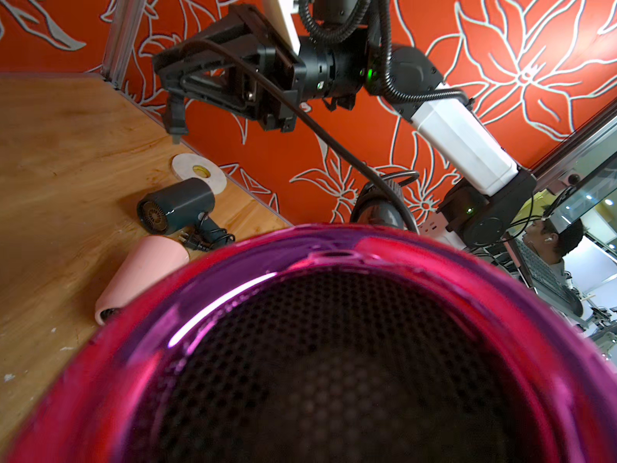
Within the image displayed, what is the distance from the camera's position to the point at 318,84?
0.232 metres

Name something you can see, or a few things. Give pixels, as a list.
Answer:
- magenta ring (321, 247)
- cord (321, 132)

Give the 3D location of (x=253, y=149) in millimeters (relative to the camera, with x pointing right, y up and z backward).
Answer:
(-139, 200, -689)

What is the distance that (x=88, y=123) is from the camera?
0.524 meters

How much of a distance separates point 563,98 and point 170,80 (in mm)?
708

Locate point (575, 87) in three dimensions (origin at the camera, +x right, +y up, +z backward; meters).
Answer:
(0.545, 0.276, -0.466)

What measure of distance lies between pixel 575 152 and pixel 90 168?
0.937m

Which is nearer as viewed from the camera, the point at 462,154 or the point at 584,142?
the point at 462,154

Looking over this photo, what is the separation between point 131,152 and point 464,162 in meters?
0.591

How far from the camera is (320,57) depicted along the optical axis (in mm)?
222

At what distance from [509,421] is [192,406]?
75mm

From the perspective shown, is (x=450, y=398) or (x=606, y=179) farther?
(x=606, y=179)

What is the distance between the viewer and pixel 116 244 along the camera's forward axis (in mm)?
416

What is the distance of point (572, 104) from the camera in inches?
18.92

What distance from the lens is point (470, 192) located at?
1.240 feet

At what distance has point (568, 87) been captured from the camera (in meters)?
0.470

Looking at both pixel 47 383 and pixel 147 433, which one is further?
pixel 47 383

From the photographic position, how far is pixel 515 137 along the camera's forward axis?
53.7 centimetres
